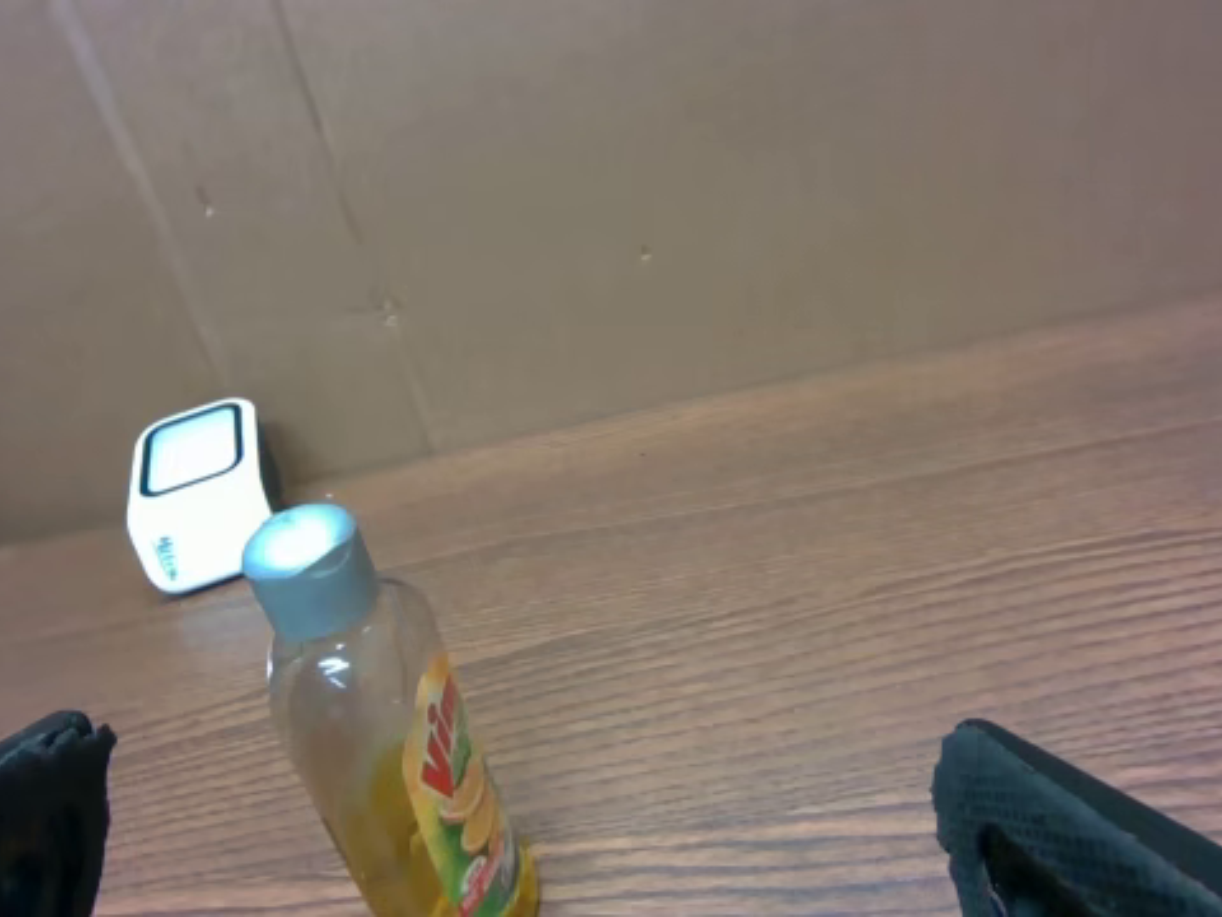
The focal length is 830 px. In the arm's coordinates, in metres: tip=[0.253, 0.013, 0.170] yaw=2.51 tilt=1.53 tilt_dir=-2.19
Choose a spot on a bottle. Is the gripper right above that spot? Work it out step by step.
Bottle: pixel (365, 704)
Where the gripper would land: below the picture
Gap right in the picture ≈ -0.067 m
Gap up in the picture ≈ 0.097 m
Picture right, in the arm's axes = (cos(yaw), sin(yaw)) = (cos(2.51), sin(2.51)) = (-0.807, 0.590)
Picture up, in the arm's axes = (-sin(yaw), cos(yaw)) = (-0.590, -0.807)
Move = gap right × picture right + gap up × picture up = -0.067 × (-0.807, 0.590) + 0.097 × (-0.590, -0.807) = (-0.003, -0.118) m
New position = tip + move = (0.253, 0.013) + (-0.003, -0.118) = (0.250, -0.105) m
Length of the move = √((-0.003)² + (-0.118)²) = 0.118 m
Lined up (within 0.02 m)? 0.118 ≥ 0.02, so no
